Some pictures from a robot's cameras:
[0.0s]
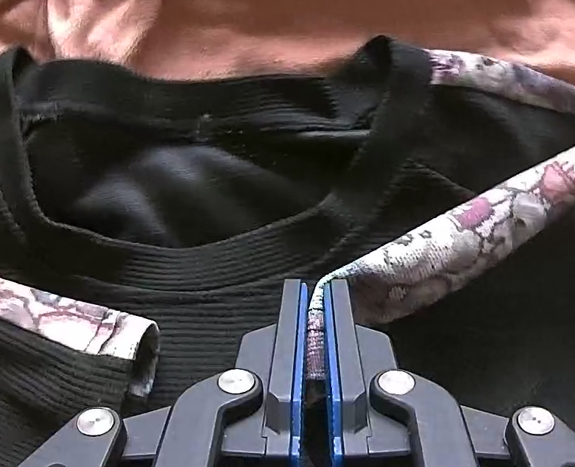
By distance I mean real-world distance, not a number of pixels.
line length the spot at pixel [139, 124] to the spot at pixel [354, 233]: 9 centimetres.
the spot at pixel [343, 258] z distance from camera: 17 centimetres.
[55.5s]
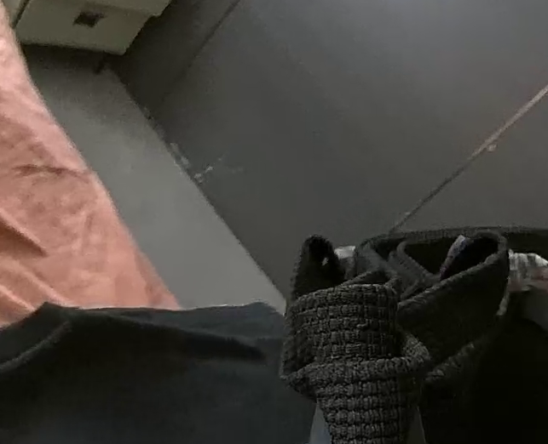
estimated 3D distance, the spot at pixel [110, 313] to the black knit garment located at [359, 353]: 23 centimetres.
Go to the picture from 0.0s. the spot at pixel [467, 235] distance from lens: 14 centimetres.
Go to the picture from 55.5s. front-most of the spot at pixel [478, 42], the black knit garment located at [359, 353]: The black knit garment located at [359, 353].
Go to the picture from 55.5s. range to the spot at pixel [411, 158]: 113 centimetres.
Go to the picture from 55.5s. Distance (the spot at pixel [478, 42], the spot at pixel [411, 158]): 30 centimetres.
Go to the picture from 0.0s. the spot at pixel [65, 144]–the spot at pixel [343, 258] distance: 12 centimetres.
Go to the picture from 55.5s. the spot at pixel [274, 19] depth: 126 centimetres.
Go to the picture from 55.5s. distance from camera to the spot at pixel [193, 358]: 31 centimetres.
